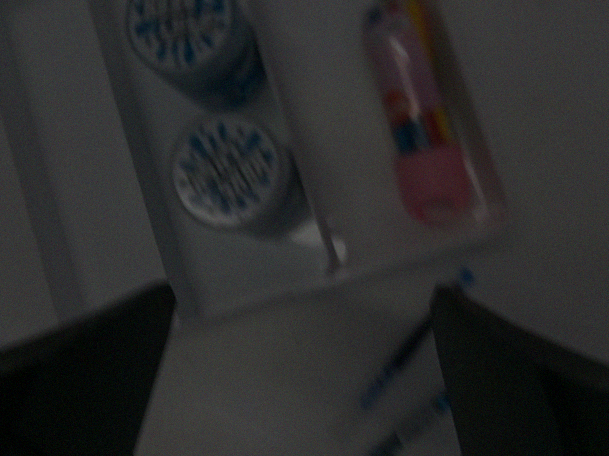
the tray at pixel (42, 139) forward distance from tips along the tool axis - 18.3 cm
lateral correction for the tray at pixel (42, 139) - left: 19.6 cm
